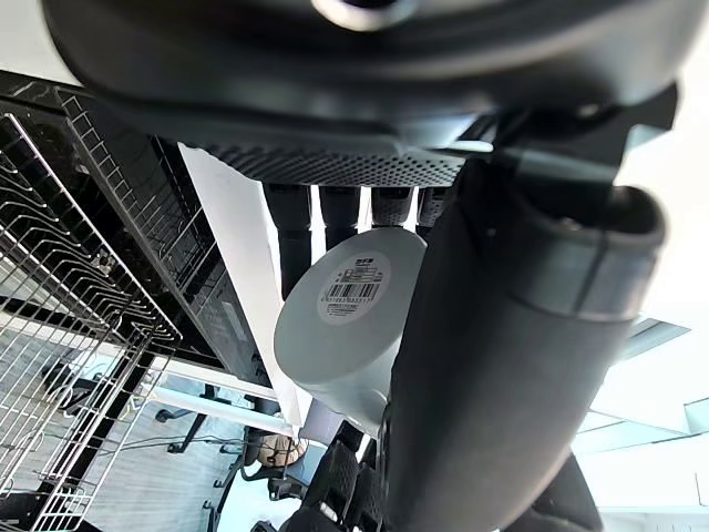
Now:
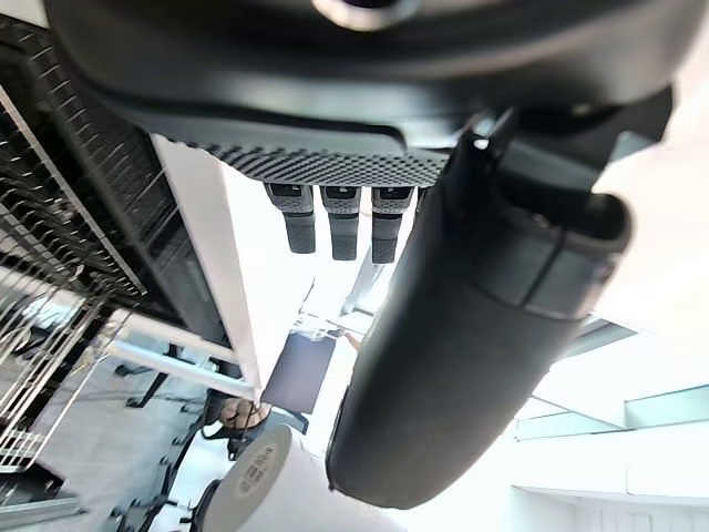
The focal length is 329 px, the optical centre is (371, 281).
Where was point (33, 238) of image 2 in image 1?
[75, 295]
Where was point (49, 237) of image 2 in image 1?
[91, 292]
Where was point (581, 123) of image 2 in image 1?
on the gripper
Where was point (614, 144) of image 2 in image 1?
on the gripper
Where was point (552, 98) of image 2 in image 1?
on the gripper
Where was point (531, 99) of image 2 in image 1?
on the gripper
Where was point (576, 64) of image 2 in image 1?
on the gripper
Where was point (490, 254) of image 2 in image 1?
on the gripper
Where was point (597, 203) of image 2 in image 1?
on the gripper
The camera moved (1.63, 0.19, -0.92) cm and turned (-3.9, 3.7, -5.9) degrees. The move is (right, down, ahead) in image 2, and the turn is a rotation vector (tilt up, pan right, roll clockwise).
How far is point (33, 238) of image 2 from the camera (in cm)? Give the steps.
Same point in image 1: (75, 295)
Lens distortion: small
Without the rotation = (75, 295) rotated by (3.9, -3.7, 5.9) degrees = (35, 239)
Shift in x = 35 - 33 = 2 px, too small to triangulate
Depth by eye: about 45.7 cm
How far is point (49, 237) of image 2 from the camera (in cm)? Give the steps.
Same point in image 1: (91, 292)
Lens distortion: small
Without the rotation = (91, 292) rotated by (3.9, -3.7, 5.9) degrees = (53, 238)
Shift in x = 53 - 49 = 4 px, too small to triangulate
Depth by eye: about 45.8 cm
